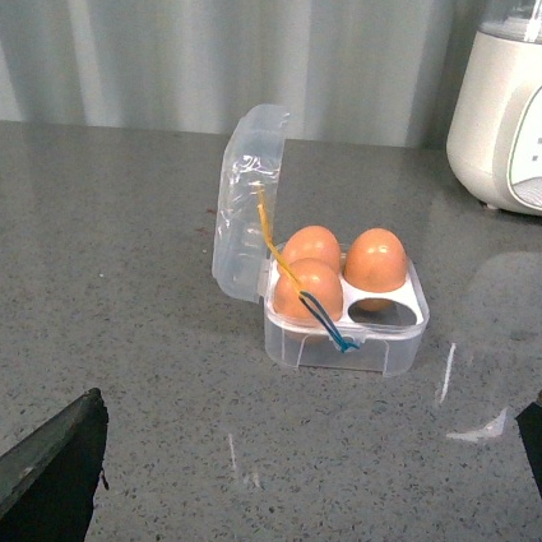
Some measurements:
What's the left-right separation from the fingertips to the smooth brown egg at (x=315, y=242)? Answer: It's 2.2 centimetres right.
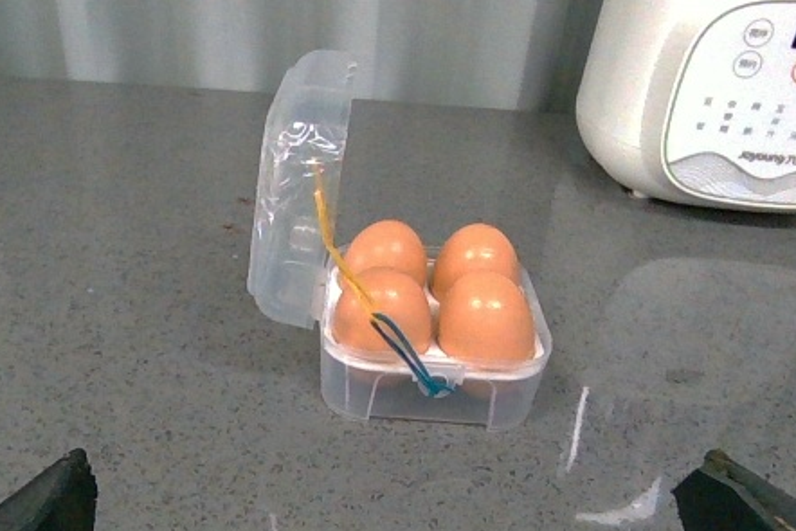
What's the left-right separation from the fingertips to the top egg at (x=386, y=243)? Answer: It's 2.1 centimetres right.
